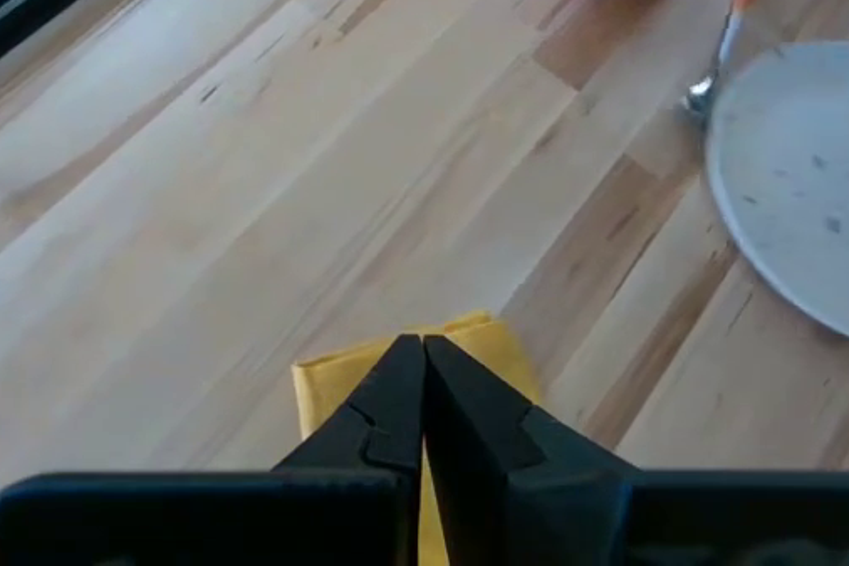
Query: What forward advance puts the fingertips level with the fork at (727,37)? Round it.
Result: Approx. 0.30 m.
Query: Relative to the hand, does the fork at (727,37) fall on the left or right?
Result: I'd say right.
